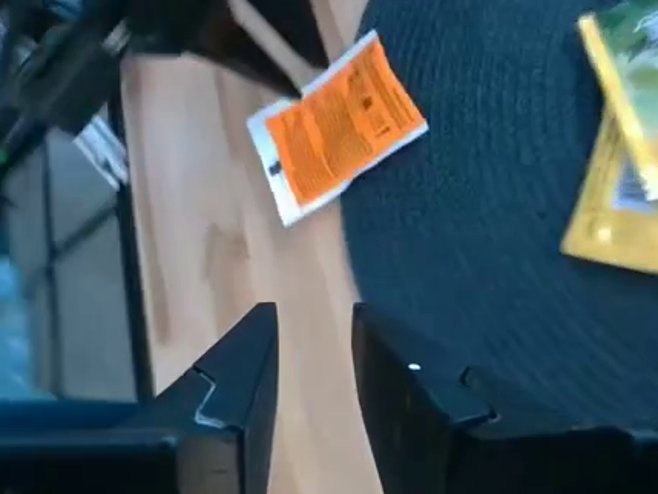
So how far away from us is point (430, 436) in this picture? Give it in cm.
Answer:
About 7.1 centimeters.
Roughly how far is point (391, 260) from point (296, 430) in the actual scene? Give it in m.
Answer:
Roughly 0.093 meters.
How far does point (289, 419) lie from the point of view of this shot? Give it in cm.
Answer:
Point (289, 419) sits about 24.1 centimeters away.
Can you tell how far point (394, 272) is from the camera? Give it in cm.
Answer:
Somewhere near 22.0 centimeters.
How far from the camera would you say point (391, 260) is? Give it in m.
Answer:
About 0.222 meters.
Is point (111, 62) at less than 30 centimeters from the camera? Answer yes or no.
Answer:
Yes
